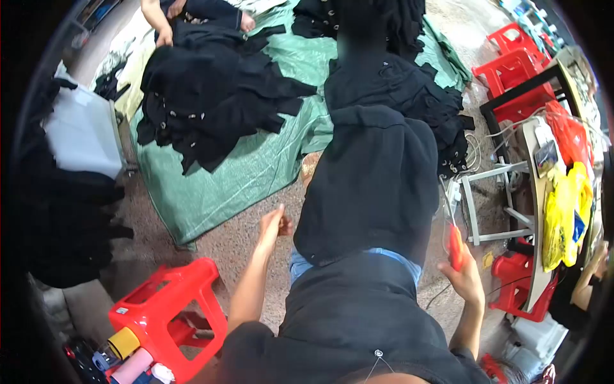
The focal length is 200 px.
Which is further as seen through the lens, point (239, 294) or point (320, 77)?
point (320, 77)

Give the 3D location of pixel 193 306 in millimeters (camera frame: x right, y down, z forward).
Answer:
(-617, 558, 729)

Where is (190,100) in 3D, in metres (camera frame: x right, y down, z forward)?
(-0.408, -0.307, 0.486)

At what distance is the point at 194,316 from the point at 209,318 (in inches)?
12.07

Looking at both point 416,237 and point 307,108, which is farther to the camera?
point 307,108

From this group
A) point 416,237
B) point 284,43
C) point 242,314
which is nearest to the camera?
point 242,314

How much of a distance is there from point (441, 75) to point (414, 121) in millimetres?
774

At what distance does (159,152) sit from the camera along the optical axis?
73.8cm

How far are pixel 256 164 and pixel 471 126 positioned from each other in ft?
3.67

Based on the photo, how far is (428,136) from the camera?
1.280 ft

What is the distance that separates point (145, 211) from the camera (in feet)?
2.43

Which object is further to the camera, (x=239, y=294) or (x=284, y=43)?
(x=284, y=43)

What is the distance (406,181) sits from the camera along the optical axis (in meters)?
0.39

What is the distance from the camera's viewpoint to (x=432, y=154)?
39.5 cm

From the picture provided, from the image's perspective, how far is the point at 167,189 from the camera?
0.76 metres

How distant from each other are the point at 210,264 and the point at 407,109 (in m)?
1.09

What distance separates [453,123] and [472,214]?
44.0 cm

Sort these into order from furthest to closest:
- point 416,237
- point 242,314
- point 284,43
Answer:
point 284,43
point 416,237
point 242,314

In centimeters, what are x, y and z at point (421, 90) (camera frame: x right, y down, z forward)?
(47.9, -47.5, 70.4)

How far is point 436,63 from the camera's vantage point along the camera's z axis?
2.497 feet

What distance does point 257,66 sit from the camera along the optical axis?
0.61m

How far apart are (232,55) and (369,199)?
61.1 centimetres

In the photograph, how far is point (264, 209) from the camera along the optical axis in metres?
0.79
